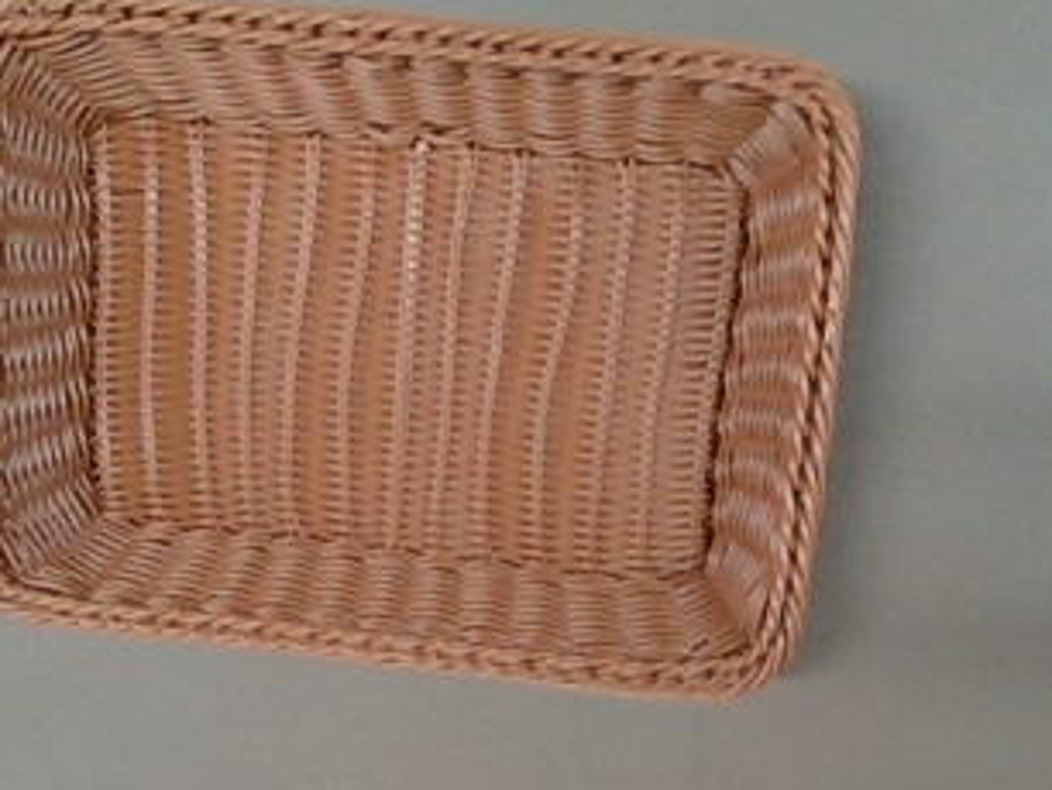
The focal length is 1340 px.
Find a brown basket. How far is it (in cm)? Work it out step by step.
Location: (403, 341)
Opposite edges: (354, 658), (413, 19)
Apparent span = √((413 - 354)² + (658 - 19)²) = 642 px
Real span ≈ 24.5 cm
Depth = focal length · real span / apparent span = 1340 · 24.5 / 642 = 51.1 cm
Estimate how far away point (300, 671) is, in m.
0.602
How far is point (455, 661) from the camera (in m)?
0.535
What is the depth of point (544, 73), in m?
0.498
